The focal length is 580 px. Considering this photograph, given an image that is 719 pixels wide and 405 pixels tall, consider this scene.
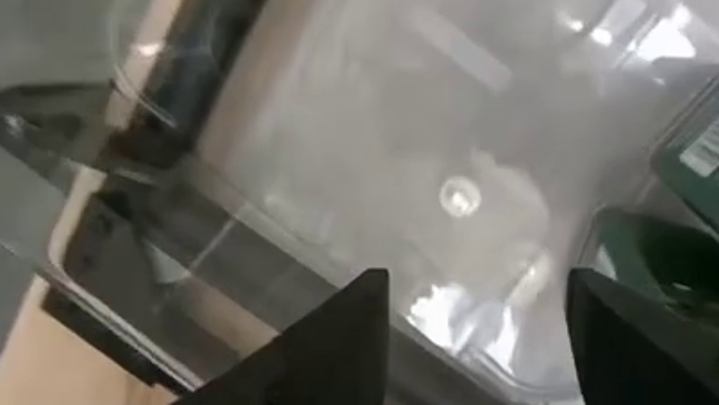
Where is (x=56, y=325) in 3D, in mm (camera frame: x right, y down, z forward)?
(-142, 58, 292)

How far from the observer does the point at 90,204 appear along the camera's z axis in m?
0.246

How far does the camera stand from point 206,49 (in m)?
0.227

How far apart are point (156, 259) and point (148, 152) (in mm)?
44

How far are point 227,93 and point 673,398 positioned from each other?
0.204 meters

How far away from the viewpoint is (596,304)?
3.39 inches

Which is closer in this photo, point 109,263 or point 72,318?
point 109,263

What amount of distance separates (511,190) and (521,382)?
79mm

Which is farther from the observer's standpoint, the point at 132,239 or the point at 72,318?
the point at 72,318

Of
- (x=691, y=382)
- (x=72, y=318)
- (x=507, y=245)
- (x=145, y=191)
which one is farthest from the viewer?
(x=72, y=318)

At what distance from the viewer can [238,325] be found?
253mm

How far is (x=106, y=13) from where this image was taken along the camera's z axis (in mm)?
239

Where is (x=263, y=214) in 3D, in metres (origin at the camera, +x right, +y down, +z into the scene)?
(-0.039, 0.005, 0.244)

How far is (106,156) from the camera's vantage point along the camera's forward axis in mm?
236

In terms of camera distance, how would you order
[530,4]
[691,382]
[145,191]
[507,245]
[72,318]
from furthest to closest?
[72,318] > [145,191] > [507,245] > [530,4] > [691,382]

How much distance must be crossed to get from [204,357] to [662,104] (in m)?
0.211

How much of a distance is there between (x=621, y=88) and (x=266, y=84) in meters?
0.132

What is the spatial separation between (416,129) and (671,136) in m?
0.089

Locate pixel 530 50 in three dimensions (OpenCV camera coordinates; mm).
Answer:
(60, -53, 195)

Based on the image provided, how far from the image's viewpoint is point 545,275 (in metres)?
0.212

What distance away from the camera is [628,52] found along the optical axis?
18.5cm

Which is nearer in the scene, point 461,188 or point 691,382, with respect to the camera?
point 691,382

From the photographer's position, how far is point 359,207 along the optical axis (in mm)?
230
